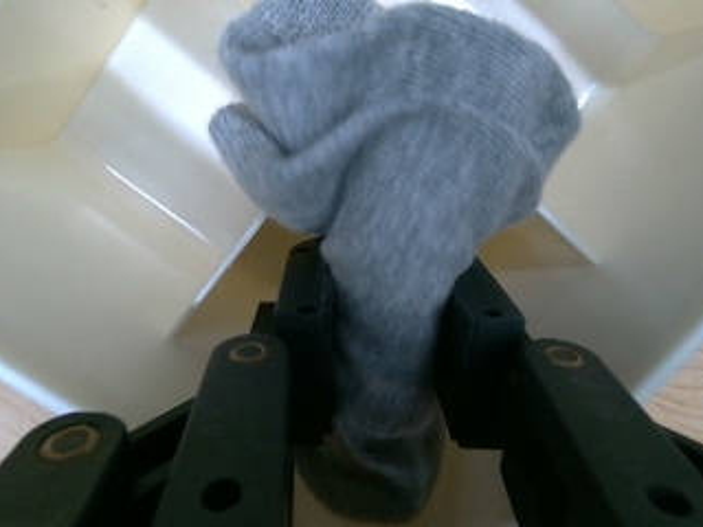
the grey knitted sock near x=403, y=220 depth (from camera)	7.9 centimetres
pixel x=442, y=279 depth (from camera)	8.3 centimetres
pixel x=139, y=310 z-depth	10.3 centimetres
